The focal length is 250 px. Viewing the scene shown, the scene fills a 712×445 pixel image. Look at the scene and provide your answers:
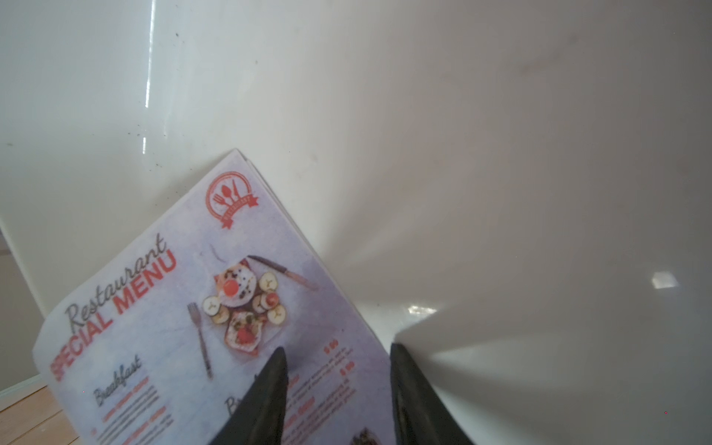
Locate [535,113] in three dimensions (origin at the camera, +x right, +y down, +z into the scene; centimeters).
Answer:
(4.0, -2.1, 5.1)

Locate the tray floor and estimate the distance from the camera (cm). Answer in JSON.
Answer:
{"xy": [501, 154], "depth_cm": 5.7}

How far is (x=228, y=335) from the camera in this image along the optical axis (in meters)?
0.104

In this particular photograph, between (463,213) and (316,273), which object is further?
(316,273)

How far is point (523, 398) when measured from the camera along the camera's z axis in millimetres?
73

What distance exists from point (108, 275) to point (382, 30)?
0.478 ft

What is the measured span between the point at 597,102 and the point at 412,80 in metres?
0.037

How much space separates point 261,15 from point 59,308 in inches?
5.78

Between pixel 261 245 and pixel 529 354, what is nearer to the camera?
pixel 529 354

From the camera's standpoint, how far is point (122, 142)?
0.428ft

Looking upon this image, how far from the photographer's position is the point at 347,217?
90mm

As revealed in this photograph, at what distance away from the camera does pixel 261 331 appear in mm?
102

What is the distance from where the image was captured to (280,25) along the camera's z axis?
0.080 meters

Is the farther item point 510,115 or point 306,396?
point 306,396

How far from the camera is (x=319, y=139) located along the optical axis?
86 mm

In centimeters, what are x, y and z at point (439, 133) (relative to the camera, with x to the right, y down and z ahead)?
(2.5, -2.1, 6.4)

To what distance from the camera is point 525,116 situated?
0.172ft

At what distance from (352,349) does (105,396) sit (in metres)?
0.108

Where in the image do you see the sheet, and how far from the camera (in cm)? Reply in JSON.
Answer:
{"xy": [193, 308], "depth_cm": 10.8}
